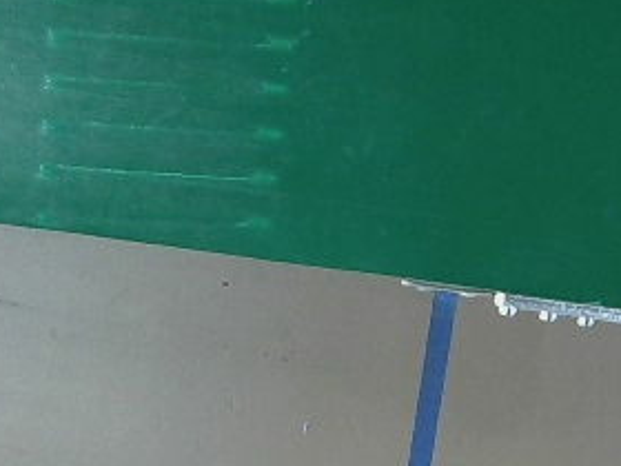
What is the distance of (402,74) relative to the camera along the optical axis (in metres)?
0.348

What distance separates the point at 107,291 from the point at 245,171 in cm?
11.1

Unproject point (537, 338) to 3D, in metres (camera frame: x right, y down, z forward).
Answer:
(0.097, 0.045, 0.429)

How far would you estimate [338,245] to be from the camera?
1.175 ft

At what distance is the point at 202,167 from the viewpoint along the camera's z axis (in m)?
0.356

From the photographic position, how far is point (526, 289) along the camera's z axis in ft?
1.171

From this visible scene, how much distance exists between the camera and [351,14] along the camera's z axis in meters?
0.346

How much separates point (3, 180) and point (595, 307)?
0.690ft

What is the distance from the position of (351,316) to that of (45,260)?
130mm

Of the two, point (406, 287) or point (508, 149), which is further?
point (406, 287)

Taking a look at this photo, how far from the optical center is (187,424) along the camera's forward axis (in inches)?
17.45

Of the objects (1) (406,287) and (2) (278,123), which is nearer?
(2) (278,123)

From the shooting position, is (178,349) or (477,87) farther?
(178,349)

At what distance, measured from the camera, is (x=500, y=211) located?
353 mm

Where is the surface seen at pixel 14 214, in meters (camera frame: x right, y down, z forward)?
(-0.102, -0.006, 0.361)

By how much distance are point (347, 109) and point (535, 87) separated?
0.211 ft

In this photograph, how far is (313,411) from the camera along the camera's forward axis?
44.0cm

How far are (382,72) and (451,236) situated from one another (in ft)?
0.200

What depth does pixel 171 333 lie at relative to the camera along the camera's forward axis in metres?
0.437

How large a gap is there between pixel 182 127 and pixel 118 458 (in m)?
0.168

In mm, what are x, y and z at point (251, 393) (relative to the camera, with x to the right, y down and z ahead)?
(-25, 69, 440)
